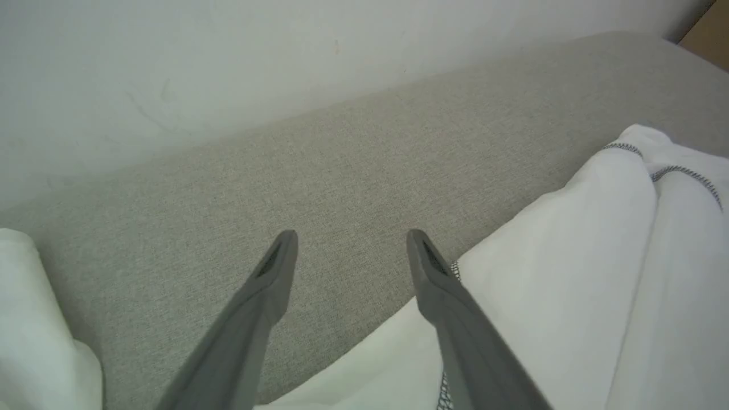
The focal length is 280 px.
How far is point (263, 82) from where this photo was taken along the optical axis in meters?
0.384

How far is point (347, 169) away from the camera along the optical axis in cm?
24.4

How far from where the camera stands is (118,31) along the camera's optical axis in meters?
0.275

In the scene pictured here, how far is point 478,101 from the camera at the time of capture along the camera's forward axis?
0.316 meters

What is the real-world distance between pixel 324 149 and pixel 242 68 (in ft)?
0.669

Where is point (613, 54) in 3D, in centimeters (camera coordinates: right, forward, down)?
(40.6, 42.4, -26.6)

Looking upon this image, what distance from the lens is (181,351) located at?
16.1 centimetres

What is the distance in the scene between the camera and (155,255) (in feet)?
0.638

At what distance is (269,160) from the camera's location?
0.251m

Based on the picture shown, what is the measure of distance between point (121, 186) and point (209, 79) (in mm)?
194

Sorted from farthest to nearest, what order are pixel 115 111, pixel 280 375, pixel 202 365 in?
pixel 115 111
pixel 280 375
pixel 202 365

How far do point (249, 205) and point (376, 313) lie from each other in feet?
0.424

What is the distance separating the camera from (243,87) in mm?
378

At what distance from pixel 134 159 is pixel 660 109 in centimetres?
72.7

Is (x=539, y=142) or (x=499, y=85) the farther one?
(x=499, y=85)

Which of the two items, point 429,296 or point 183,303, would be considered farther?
point 183,303

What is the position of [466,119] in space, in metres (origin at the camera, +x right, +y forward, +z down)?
(0.110, 0.294, -0.105)

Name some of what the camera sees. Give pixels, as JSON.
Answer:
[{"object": "garment", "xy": [570, 273]}]
